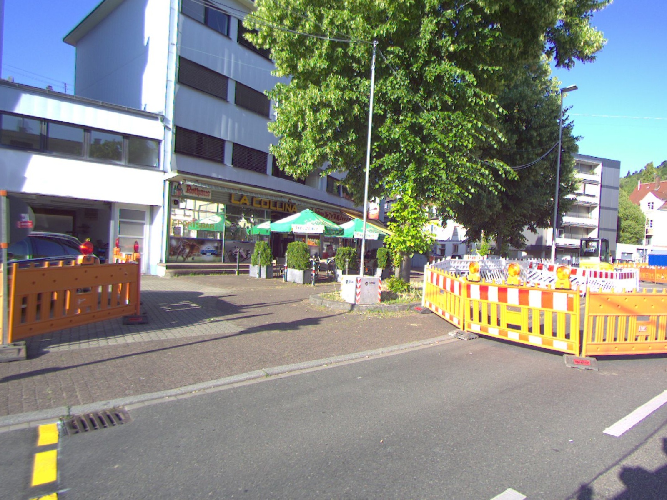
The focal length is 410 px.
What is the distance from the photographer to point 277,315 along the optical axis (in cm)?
858

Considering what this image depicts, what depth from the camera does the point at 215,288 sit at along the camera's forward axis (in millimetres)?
12410

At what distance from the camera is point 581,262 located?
17.7 metres

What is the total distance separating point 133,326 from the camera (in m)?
7.24

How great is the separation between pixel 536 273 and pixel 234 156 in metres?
14.3

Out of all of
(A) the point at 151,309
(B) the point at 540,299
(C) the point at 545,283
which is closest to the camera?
(B) the point at 540,299

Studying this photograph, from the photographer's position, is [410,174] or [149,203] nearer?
[410,174]

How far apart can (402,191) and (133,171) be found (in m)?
10.3

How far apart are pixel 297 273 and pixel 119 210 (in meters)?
9.50

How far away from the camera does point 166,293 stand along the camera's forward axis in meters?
10.9

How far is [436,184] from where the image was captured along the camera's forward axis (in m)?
11.0

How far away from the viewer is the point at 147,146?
56.6 feet

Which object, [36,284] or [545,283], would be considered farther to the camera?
[545,283]

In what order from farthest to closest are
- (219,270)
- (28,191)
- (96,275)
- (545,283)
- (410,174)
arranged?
(219,270) → (545,283) → (28,191) → (410,174) → (96,275)

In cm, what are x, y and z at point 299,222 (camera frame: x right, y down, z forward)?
(-131, -104, 1640)

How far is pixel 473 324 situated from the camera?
770cm

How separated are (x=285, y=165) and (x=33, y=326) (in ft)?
22.3

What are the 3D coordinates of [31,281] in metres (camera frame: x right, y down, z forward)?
(-4.07, 0.40, 5.81)

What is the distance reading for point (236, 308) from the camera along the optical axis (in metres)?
9.22

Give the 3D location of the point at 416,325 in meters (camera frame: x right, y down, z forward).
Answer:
(1.70, 1.48, 8.27)

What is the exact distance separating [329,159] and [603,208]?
5602 cm

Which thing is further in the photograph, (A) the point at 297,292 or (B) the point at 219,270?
(B) the point at 219,270

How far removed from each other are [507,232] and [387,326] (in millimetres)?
17329
